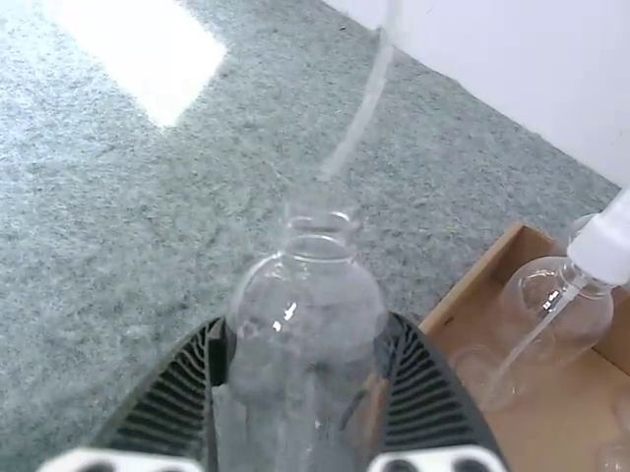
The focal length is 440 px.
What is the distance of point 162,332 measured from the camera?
0.267 metres

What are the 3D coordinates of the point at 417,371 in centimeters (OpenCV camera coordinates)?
(2.2, 3.1, 10.3)

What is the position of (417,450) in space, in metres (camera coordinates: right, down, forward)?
(0.017, 0.039, 0.081)

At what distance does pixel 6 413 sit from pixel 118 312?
7.3cm

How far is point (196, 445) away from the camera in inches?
3.28

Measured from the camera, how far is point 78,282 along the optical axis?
0.274 metres

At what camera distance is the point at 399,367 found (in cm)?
10.6

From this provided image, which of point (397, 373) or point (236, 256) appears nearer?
point (397, 373)

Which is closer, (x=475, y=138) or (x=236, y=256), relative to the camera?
(x=236, y=256)

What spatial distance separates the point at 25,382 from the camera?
0.770ft

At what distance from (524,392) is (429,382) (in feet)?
0.767

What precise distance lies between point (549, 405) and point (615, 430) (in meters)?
0.044

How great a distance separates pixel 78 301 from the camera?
26.7 centimetres

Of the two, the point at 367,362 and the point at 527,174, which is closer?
the point at 367,362

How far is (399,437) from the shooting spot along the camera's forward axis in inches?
3.36

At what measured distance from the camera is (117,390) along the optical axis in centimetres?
24.3

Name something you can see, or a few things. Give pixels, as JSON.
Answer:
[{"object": "capped bottle", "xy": [551, 296]}]

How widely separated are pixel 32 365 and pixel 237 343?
18.3 centimetres
